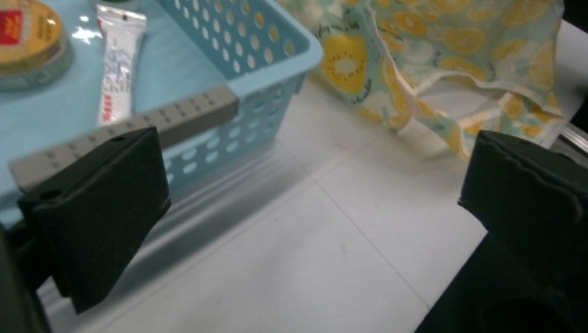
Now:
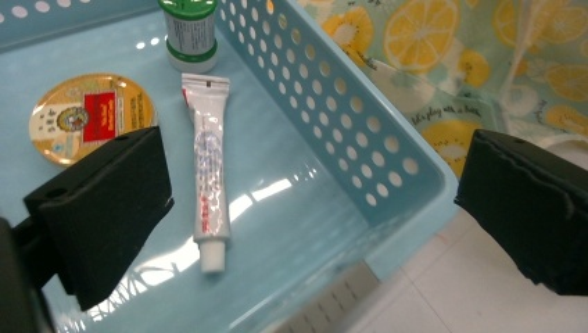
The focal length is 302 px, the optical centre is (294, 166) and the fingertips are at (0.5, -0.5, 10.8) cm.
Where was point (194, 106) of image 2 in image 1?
[108, 31]
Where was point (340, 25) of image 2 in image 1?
out of view
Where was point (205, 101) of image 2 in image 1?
[120, 31]
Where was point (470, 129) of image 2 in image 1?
[354, 41]
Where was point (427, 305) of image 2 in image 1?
[330, 199]
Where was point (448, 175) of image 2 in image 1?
[313, 41]
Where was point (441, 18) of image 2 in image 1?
out of view
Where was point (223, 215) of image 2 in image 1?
[128, 112]
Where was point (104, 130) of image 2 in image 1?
[7, 37]
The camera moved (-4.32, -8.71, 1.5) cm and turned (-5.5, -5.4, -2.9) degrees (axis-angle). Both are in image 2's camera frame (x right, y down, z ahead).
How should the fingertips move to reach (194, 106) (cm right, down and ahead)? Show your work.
In image 1: (108, 31)
Lens distortion: small
Without the rotation = (108, 31) rotated by (5.5, 5.4, 2.9) degrees = (145, -6)
Parallax in y = -6 - 106 = -112 px
Pixels from centre = -6 - 166 = -172 px
Depth = (focal length × move down - pixels from centre × move ahead) / parallax = (302 × (-8.71) - (-172) × 1.5) / (-112) = (-2630.42 - (-258)) / (-112) = -2372.42 / (-112) = 21.2 cm
Right of the camera = (x - centre x) × depth / focal length = (194 - 294) × 21.2 / 302 = -7.0 cm
Down from the camera = (y - centre y) × depth / focal length = (106 - 166) × 21.2 / 302 = -4.2 cm
Offset = (right, down, depth) - fingertips = (-7.0, -4.2, 21.2) - (0.5, -0.5, 10.8) = (-7.5, -3.7, 10.4) cm
Between the fingers? no
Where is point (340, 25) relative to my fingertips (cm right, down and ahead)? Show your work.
In image 1: out of view, so can't triangulate
Depth by eye ≈ 22.1 cm
Right of the camera = (x - centre x) × depth / focal length = (340 - 294) × 22.1 / 302 = 3.4 cm
Down from the camera = (y - centre y) × depth / focal length = (25 - 166) × 22.1 / 302 = -10.3 cm
Offset = (right, down, depth) - fingertips = (3.4, -10.3, 22.1) - (0.5, -0.5, 10.8) = (2.9, -9.8, 11.3) cm
Between the fingers? no
